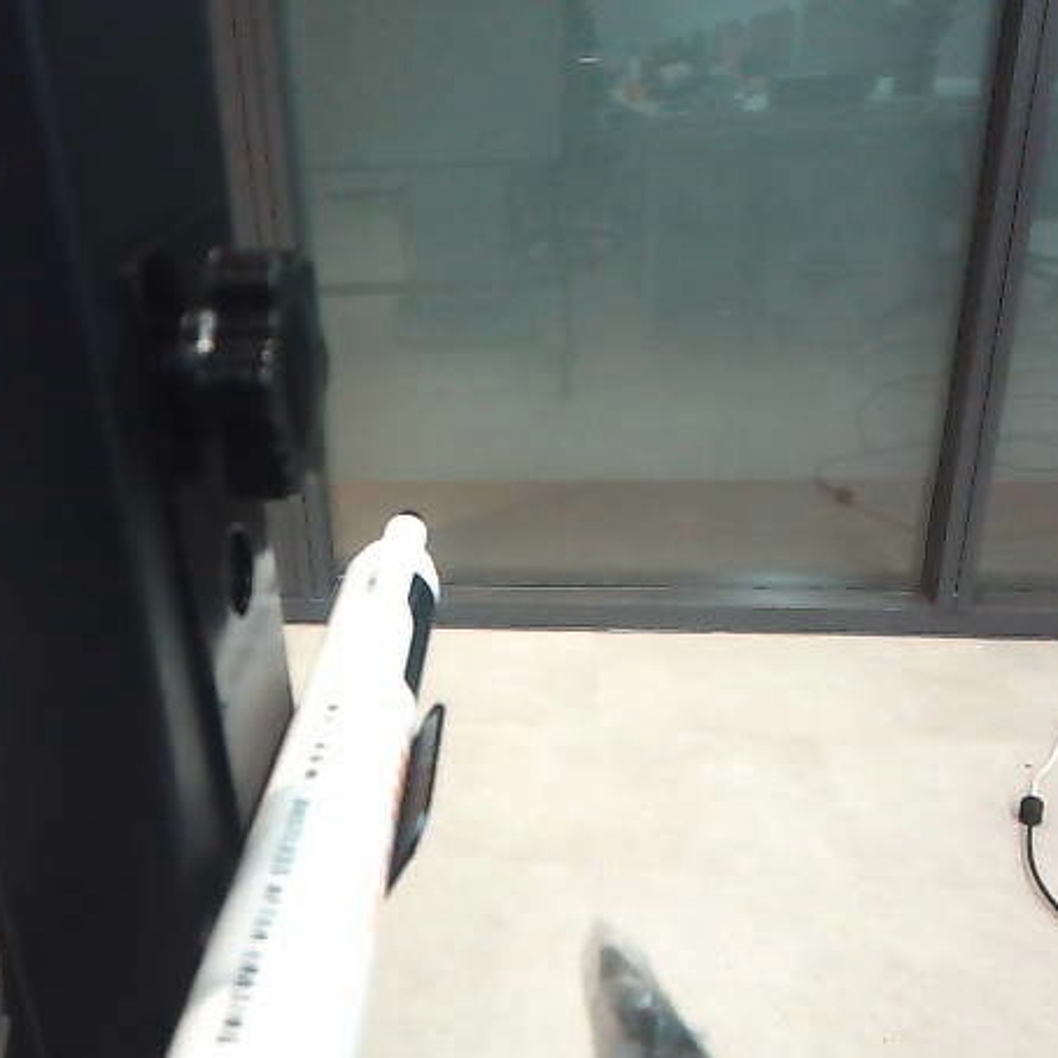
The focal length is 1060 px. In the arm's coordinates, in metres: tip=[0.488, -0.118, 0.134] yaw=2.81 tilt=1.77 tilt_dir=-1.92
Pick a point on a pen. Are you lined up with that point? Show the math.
Pen: at (313, 865)
Where the gripper would land if lowered straight down: (294, 968)
Offset right in the picture ≈ 0.002 m
Offset up in the picture ≈ 0.004 m
Picture right, in the arm's axes = (cos(yaw), sin(yaw)) = (cos(2.81), sin(2.81)) = (-0.946, 0.326)
Picture up, in the arm's axes = (-sin(yaw), cos(yaw)) = (-0.326, -0.946)
Move = offset right × picture right + offset up × picture up = 0.002 × (-0.946, 0.326) + 0.004 × (-0.326, -0.946) = (-0.003, -0.003) m
Target = tip + move = (0.488, -0.118) + (-0.003, -0.003) = (0.485, -0.121) m
Distance to move = √((-0.003)² + (-0.003)²) = 0.004 m
Lined up (within 0.02 m)? 0.004 < 0.02, so yes
